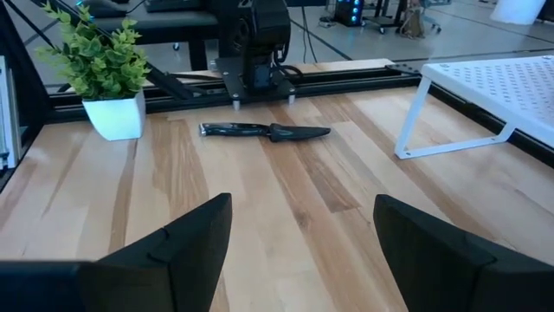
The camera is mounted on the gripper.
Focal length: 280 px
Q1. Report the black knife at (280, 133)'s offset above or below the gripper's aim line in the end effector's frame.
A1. down: 2.4 in

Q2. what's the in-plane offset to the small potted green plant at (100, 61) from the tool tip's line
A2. left: 9.0 in, up: 1.8 in

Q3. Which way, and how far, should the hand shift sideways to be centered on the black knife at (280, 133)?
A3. left: 0.3 in

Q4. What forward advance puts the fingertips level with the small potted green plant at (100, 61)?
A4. 10.5 in

